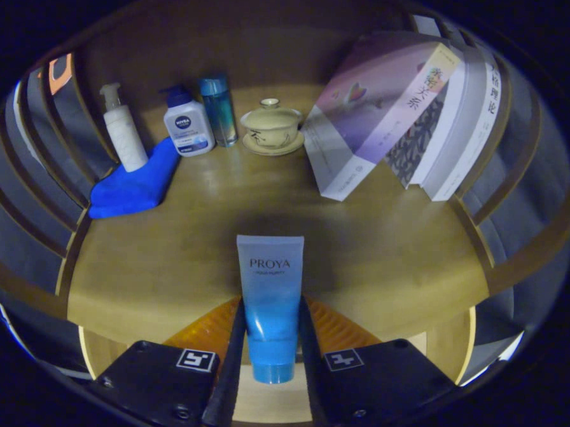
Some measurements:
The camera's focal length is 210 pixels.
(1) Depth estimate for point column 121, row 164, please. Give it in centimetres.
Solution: 27.4 cm from the camera.
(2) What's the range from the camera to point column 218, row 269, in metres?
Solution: Depth: 0.175 m.
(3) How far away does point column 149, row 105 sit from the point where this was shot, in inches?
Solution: Roughly 8.9 in from the viewpoint.
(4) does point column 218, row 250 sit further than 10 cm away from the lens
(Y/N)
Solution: Y.
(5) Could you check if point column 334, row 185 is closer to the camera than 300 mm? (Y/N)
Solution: Y.
